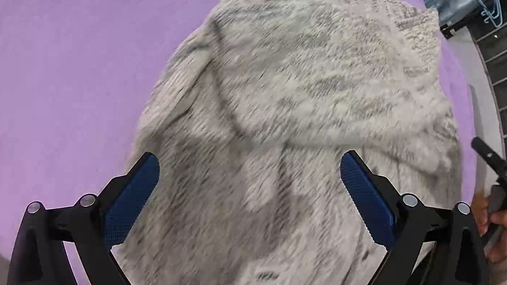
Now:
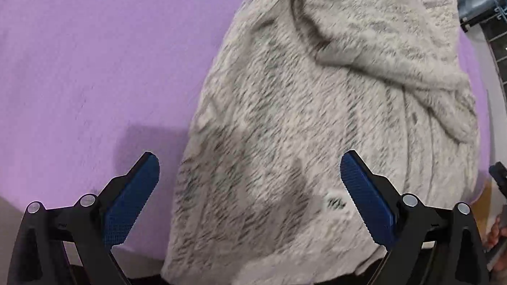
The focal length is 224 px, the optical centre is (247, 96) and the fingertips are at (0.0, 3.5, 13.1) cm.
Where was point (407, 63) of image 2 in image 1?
[360, 127]
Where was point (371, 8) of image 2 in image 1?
[320, 60]
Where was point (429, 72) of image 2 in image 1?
[392, 126]
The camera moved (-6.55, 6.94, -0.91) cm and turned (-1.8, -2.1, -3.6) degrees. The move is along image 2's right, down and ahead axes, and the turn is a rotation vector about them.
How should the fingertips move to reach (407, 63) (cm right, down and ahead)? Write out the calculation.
In image 1: (360, 127)
Lens distortion: too large to triangulate
Estimated depth ~ 20.3 cm
Right of the camera ~ 18.0 cm
Down from the camera ~ -3.7 cm
Offset = (right, down, depth) - fingertips = (18.0, -3.7, 20.3) - (0.0, 3.5, 13.1) = (18.0, -7.2, 7.2) cm
Is that point where the fingertips would close? no
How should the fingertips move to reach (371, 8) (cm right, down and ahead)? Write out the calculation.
In image 1: (320, 60)
Lens distortion: too large to triangulate
Estimated depth ~ 23.2 cm
Right of the camera ~ 15.3 cm
Down from the camera ~ -10.9 cm
Offset = (right, down, depth) - fingertips = (15.3, -10.9, 23.2) - (0.0, 3.5, 13.1) = (15.3, -14.4, 10.1) cm
Is that point where the fingertips would close? no
